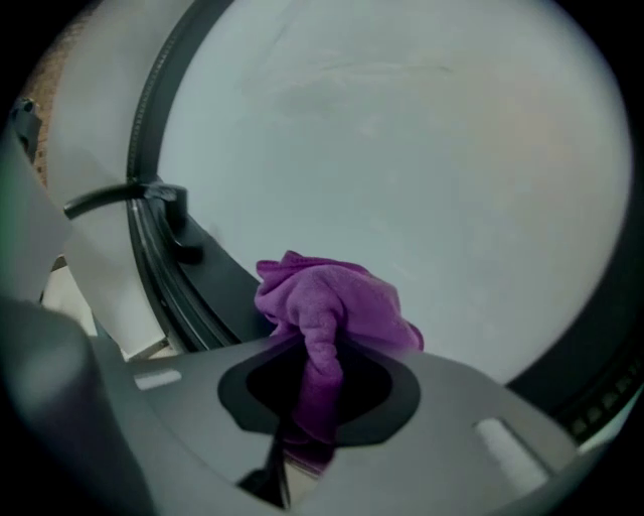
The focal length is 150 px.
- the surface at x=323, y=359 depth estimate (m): 0.08
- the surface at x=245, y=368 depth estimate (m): 0.05
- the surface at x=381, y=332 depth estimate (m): 0.10
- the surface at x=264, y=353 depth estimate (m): 0.07
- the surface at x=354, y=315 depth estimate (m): 0.10
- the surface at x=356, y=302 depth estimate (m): 0.10
